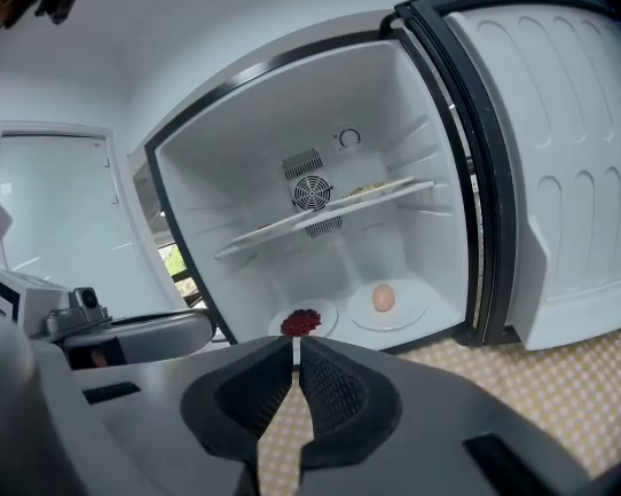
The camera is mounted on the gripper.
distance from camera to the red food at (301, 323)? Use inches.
13.6 inches.
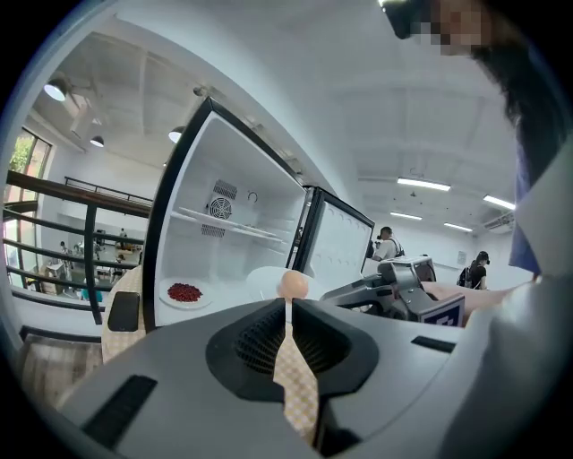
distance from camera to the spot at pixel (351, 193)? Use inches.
146.7 inches.
